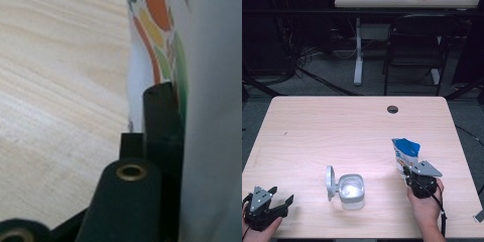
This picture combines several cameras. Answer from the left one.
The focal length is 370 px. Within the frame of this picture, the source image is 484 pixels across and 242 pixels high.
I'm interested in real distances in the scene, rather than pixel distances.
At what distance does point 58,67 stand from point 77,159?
2.22 inches

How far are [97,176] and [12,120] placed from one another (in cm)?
5.0

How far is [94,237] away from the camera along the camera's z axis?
59mm

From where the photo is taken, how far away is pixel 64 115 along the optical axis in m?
0.180

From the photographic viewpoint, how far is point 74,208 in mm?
154

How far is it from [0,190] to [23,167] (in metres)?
0.012

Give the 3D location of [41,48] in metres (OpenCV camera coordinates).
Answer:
(-0.043, -0.040, 0.204)

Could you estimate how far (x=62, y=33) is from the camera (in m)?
0.212

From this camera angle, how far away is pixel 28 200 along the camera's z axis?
156 mm

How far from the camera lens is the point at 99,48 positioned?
0.206 metres

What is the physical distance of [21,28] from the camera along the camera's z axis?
0.213 meters

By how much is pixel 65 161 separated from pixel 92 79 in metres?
0.049

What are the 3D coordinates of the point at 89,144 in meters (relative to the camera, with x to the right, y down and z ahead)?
(-0.014, 0.010, 0.172)

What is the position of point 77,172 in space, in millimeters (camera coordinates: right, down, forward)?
(-18, 22, 163)

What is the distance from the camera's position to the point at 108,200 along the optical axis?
6.7cm

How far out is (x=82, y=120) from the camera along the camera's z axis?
0.179m
